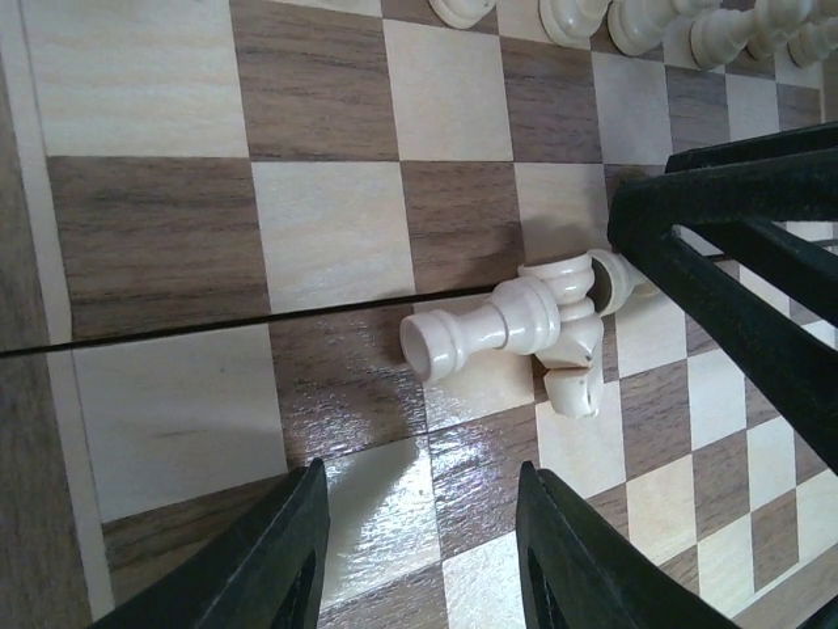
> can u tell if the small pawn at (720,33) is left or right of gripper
right
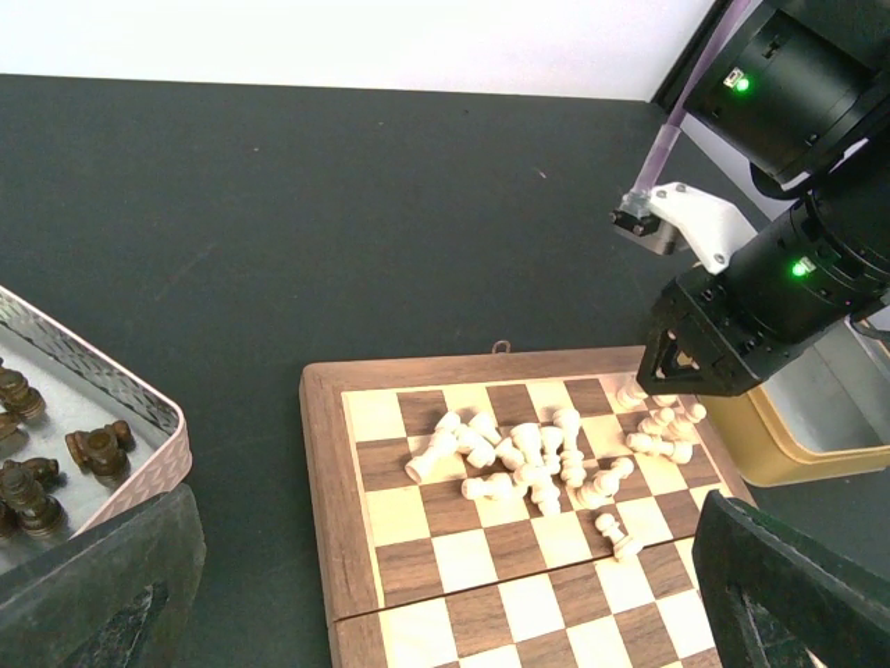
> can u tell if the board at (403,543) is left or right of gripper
left
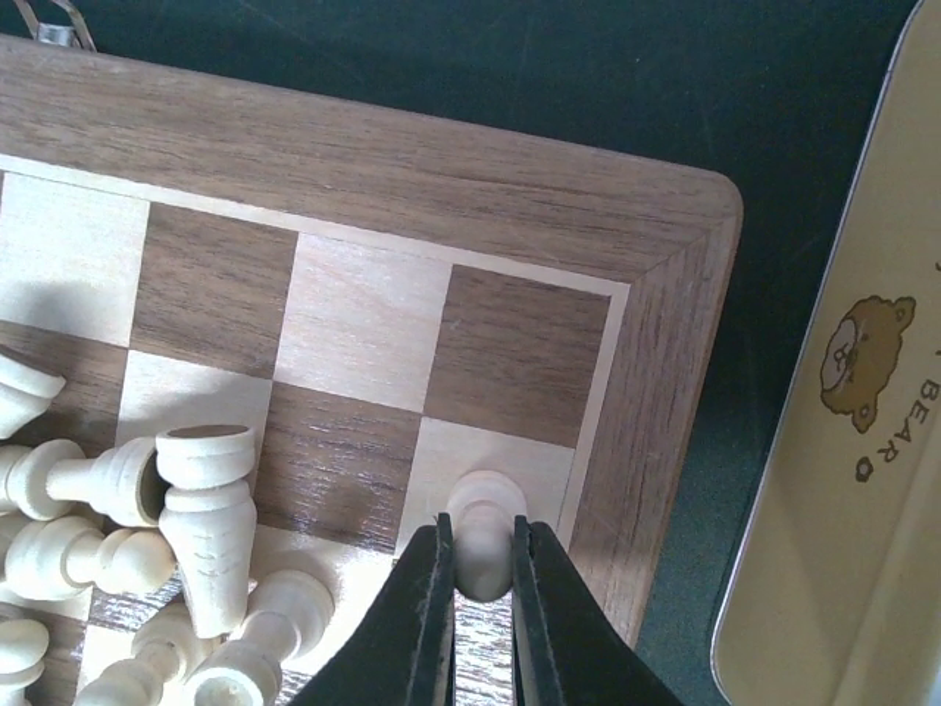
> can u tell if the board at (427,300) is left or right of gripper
left
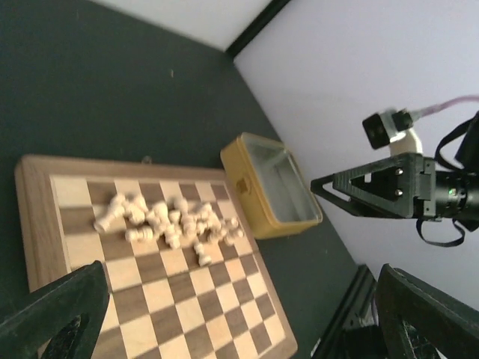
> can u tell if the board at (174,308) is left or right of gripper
left
